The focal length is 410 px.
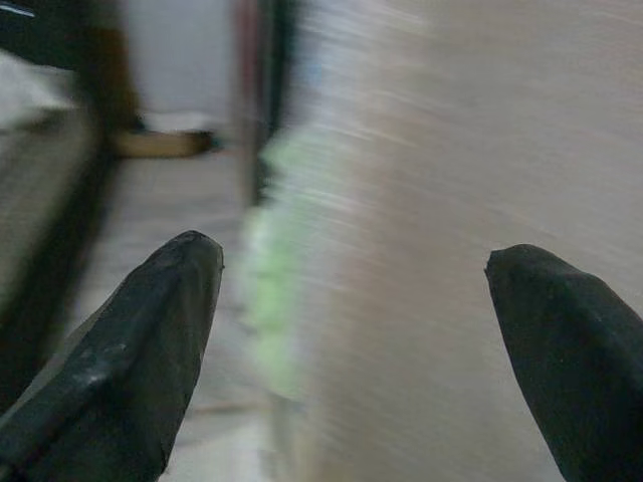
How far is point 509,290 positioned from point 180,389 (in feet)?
0.232

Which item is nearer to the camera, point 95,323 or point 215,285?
point 95,323

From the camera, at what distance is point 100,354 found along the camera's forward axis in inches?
2.25

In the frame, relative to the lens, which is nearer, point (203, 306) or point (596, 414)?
point (596, 414)

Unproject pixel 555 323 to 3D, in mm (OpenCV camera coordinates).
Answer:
(43, 16, 74)

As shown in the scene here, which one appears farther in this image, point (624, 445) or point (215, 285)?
point (215, 285)

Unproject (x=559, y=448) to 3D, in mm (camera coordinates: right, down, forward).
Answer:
(43, 38, 74)

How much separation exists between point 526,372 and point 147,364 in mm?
74

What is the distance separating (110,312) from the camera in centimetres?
6.4

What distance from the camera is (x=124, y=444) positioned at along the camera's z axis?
60 mm

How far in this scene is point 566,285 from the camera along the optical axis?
73mm

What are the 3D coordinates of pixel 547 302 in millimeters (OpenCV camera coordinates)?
(43, 12, 77)

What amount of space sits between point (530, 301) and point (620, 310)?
17 millimetres

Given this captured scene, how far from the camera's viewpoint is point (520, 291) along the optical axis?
0.281 ft

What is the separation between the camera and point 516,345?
0.291 ft

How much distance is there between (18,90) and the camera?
0.918m

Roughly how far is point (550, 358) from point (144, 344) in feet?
0.235

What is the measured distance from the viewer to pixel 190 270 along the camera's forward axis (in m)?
0.078

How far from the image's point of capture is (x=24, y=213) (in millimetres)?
845

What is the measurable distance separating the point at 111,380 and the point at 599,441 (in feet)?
0.243
